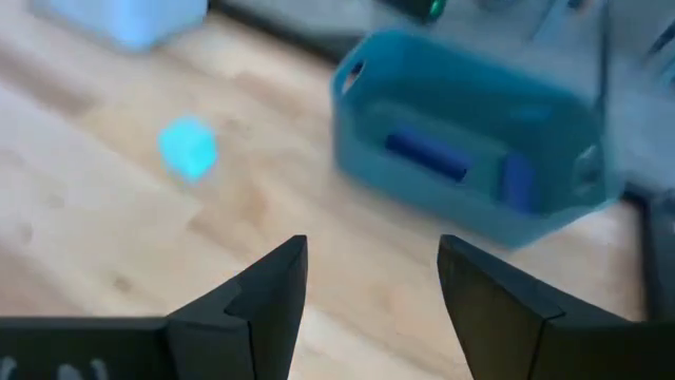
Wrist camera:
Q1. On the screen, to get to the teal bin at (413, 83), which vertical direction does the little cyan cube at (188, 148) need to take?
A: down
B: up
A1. B

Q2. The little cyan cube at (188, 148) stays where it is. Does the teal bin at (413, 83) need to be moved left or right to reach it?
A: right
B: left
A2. B

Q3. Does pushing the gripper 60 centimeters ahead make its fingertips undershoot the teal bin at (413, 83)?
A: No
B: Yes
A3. A

